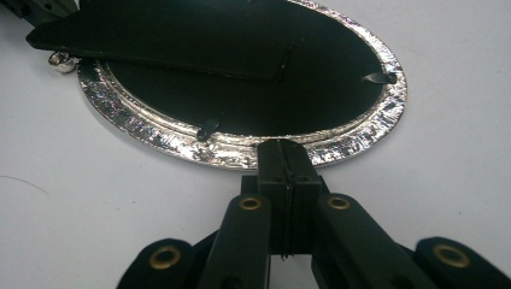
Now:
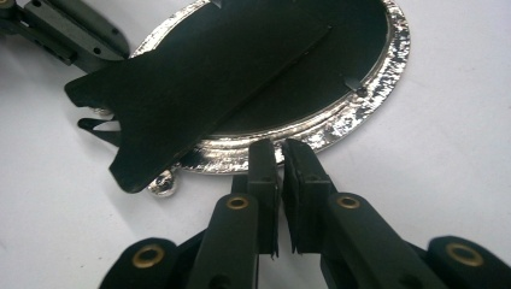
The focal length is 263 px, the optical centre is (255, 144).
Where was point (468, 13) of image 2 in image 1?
out of view
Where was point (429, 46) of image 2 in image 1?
[425, 21]
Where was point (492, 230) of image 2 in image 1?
[484, 173]
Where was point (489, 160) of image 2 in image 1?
[481, 117]
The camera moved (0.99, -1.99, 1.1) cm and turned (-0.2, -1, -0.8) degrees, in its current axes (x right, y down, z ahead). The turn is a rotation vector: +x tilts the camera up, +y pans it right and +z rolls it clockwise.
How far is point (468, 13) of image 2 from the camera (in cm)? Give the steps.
Same point in image 1: out of view, so can't triangulate
Depth by eye ≈ 16.8 cm
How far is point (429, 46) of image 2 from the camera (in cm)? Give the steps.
Same point in image 1: (425, 21)
Lens distortion: small
Corrected for the turn = (425, 21) rotated by (0.2, 1, 0.8) degrees = (434, 21)
Shift in y = 21 − 46 = -25 px
Pixels from centre = 21 − 144 = -123 px
Depth = (focal length × move down − pixels from centre × move ahead) / shift = (263 × (-1.99) − (-123) × 1.1) / (-25) = (-523.37 − (-135.3)) / (-25) = -388.07 / (-25) = 15.5 cm
